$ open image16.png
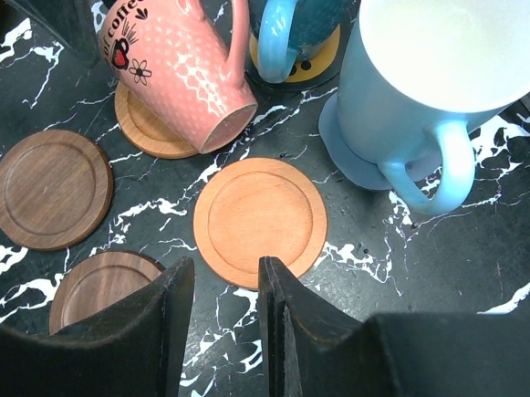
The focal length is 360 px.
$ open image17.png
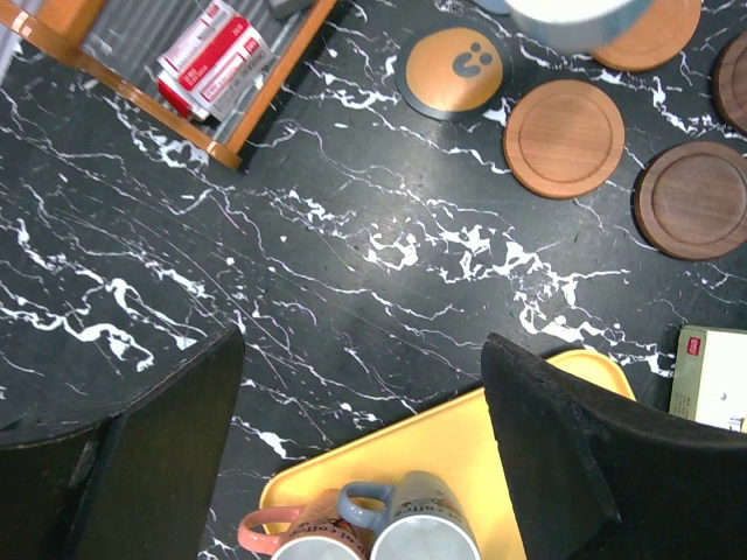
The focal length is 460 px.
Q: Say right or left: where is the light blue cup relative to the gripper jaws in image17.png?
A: right
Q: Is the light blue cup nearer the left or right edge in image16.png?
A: right
